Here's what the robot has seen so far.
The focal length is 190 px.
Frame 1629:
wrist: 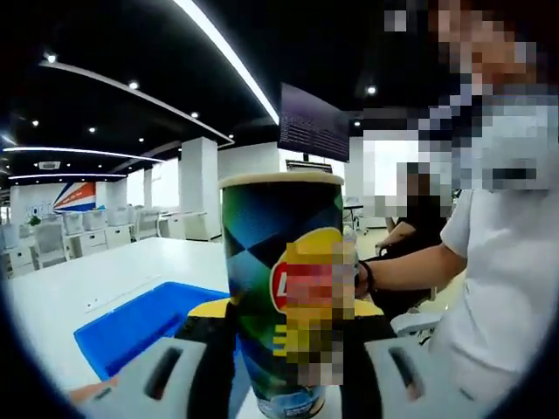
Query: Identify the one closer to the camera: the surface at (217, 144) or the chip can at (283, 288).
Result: The chip can at (283, 288).
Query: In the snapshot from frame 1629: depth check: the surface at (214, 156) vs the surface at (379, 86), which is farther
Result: The surface at (214, 156).
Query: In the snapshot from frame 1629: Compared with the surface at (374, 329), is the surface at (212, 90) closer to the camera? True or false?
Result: False.
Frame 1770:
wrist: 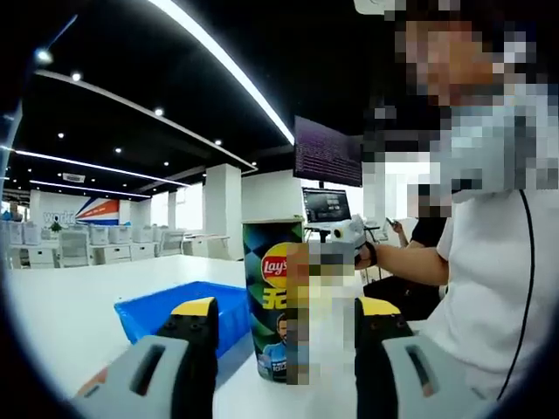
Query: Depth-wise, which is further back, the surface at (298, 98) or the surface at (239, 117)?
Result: The surface at (239, 117).
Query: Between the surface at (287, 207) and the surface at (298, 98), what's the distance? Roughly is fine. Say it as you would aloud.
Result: Two thousand nine hundred thirty-seven millimetres.
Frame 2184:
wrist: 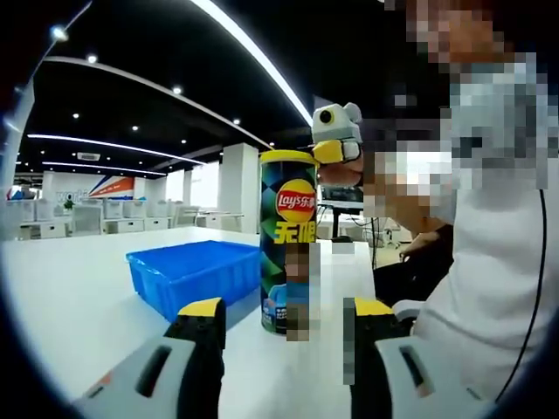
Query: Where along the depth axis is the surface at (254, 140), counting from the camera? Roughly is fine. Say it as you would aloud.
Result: Four thousand five hundred sixty-five millimetres.
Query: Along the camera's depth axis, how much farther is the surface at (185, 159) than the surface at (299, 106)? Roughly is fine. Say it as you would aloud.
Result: Two thousand six hundred twenty-three millimetres.
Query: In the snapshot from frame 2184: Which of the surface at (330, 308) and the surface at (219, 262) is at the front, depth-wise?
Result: The surface at (330, 308).
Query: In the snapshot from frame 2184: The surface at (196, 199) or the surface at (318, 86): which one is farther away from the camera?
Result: The surface at (196, 199).
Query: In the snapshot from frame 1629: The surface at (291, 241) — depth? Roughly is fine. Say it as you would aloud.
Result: Seventy-two millimetres.
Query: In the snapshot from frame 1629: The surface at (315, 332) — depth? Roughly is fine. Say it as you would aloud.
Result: Seventy-one millimetres.
